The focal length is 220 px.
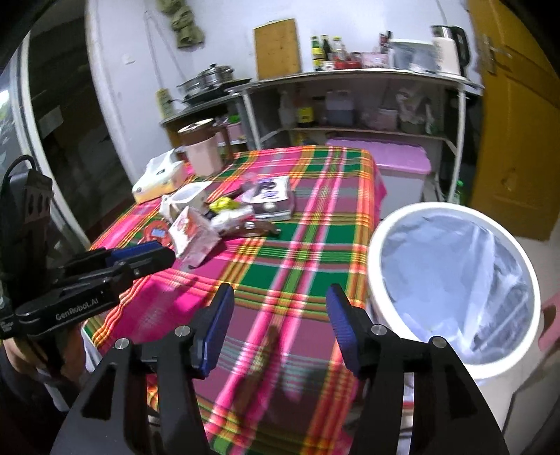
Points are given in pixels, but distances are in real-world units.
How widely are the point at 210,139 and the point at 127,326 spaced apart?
1.377 feet

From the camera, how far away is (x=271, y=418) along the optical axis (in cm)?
11.7

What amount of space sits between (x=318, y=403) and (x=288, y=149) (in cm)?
51.2

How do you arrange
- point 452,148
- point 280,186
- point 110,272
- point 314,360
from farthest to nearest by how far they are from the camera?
point 452,148 → point 280,186 → point 314,360 → point 110,272

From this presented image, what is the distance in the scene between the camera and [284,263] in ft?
0.784

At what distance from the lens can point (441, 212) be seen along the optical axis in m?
0.243

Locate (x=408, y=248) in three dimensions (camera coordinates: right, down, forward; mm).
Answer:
(186, 18, 267)

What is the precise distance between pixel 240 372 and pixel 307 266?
0.419ft

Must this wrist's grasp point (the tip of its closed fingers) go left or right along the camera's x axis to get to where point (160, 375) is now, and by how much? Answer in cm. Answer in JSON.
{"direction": "left", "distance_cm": 3.9}

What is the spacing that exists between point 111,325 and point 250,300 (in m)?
0.199

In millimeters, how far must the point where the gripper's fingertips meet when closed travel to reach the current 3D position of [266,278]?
99

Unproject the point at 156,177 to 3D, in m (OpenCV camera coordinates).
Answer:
(-0.297, -0.141, 0.450)

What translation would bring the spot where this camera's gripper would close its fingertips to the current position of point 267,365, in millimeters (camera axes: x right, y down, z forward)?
(-10, 70, 24)

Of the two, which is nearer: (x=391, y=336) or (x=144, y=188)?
(x=391, y=336)

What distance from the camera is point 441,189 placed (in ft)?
3.223

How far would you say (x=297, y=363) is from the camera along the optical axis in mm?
150

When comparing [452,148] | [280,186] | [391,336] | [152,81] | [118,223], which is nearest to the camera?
[391,336]

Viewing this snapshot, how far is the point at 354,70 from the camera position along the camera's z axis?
618mm

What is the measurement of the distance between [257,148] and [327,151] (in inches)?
28.86

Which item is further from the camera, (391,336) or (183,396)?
(391,336)

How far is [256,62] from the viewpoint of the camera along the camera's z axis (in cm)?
107.9

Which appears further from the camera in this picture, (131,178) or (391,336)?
(131,178)

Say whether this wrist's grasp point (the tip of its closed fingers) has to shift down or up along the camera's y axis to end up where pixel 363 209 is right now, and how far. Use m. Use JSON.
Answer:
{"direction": "up", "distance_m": 0.072}

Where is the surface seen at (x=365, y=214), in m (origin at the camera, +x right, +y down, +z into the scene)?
(0.118, -0.029, 0.274)

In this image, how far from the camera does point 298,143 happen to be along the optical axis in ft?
4.319

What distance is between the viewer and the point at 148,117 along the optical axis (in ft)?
3.672

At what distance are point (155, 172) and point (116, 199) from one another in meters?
2.324
